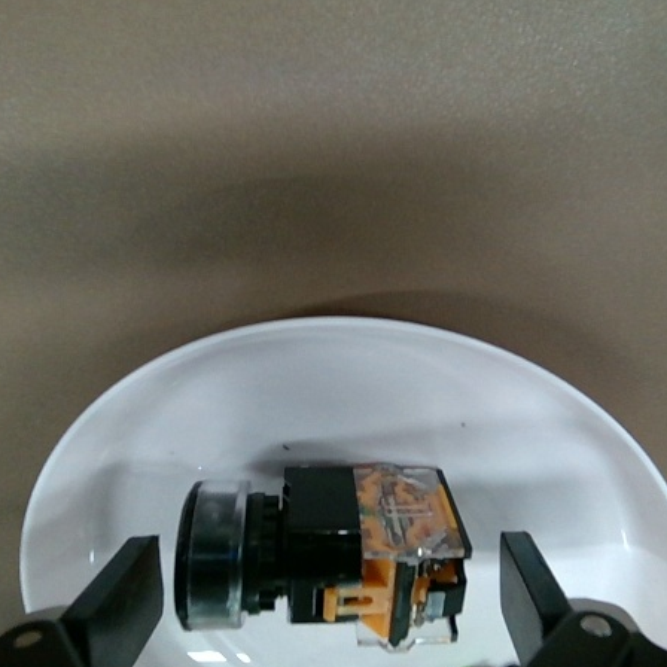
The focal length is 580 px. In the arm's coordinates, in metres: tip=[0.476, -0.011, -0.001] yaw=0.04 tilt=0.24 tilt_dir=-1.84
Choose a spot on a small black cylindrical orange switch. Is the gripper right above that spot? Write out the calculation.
Small black cylindrical orange switch: at (329, 551)
Where the gripper would land: (330, 544)
Offset right in the picture: about 0.005 m
Offset up in the picture: about 0.021 m
Picture right, in the arm's axes = (cos(yaw), sin(yaw)) = (cos(0.04), sin(0.04)) = (0.999, 0.040)
Picture up, in the arm's axes = (-sin(yaw), cos(yaw)) = (-0.040, 0.999)
Move = offset right * picture right + offset up * picture up = 0.005 * (0.999, 0.040) + 0.021 * (-0.040, 0.999) = (0.004, 0.021) m
Goal = tip + move = (0.476, -0.011) + (0.004, 0.021) = (0.480, 0.010) m
Length of the move = sqrt(0.004^2 + 0.021^2) = 0.021 m
Lined up (within 0.02 m)? 0.021 >= 0.02, so no
